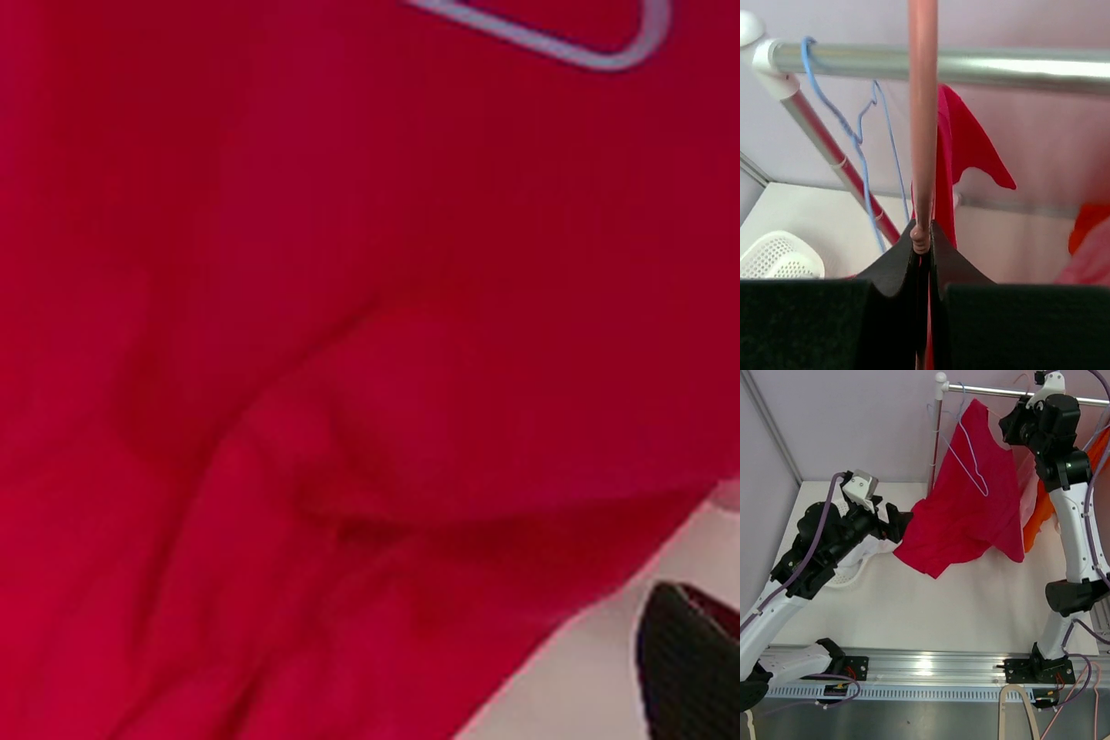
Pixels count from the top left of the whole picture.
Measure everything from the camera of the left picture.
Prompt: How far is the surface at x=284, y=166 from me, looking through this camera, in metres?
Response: 0.547 metres

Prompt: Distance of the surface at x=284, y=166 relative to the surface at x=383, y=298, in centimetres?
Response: 6.3 centimetres

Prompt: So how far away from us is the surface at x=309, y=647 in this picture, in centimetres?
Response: 58.6 centimetres

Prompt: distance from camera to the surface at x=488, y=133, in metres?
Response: 0.498 metres

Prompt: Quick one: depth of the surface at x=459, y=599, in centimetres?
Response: 60.1 centimetres

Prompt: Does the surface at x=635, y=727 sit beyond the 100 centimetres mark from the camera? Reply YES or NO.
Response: NO

